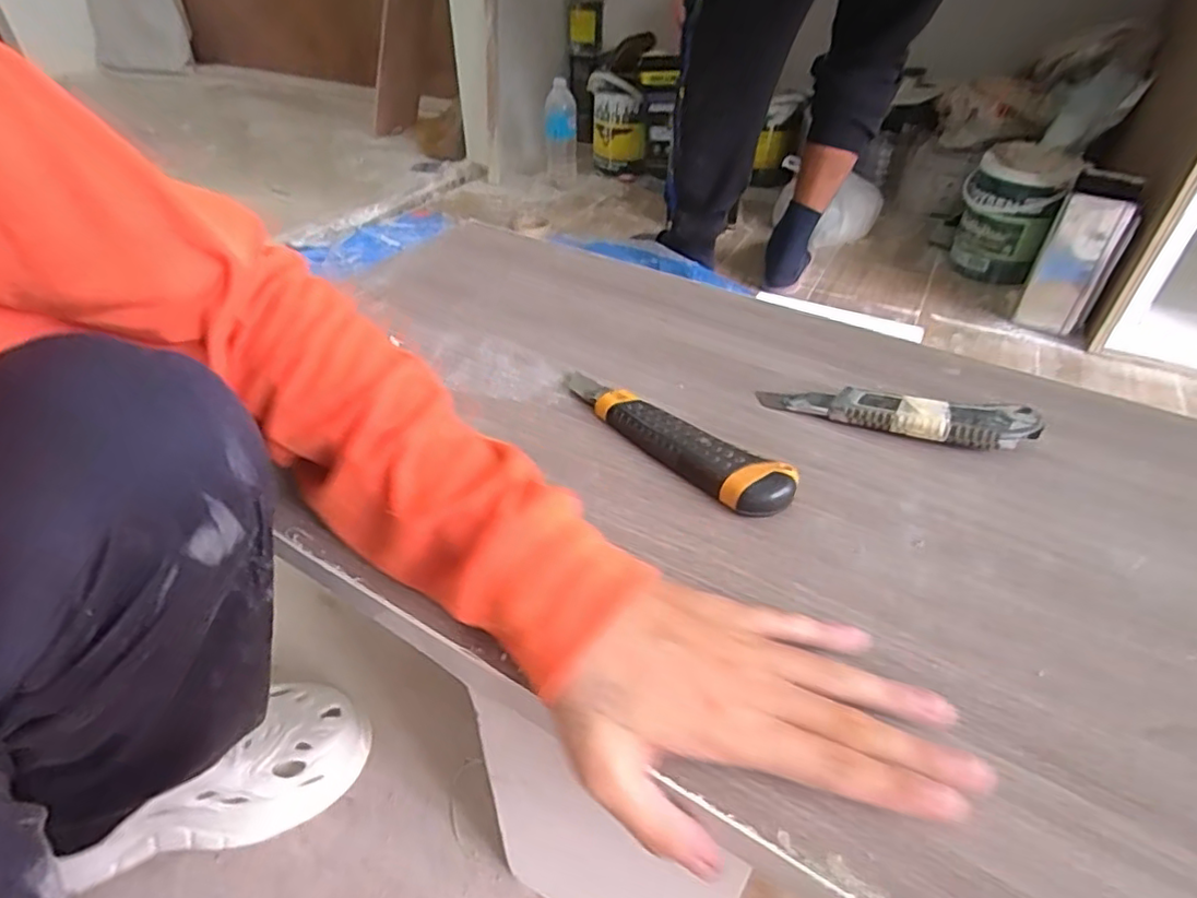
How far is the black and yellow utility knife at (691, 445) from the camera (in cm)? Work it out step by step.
Edges: (563, 383), (796, 490)
Actual size across the line of sight ≈ 15.7 cm
Apparent size = √((796 - 563)² + (490 - 383)²) = 256 px
Focal length ≈ 650 px
Distance from the camera = focal length · actual size / apparent size = 650 · 15.7 / 256 = 39.9 cm
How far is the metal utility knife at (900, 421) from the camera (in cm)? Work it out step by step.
Edges: (759, 401), (1043, 432)
Actual size across the line of sight ≈ 18.2 cm
Apparent size = √((1043 - 759)² + (432 - 401)²) = 286 px
Distance from the camera = focal length · actual size / apparent size = 650 · 18.2 / 286 = 41.4 cm
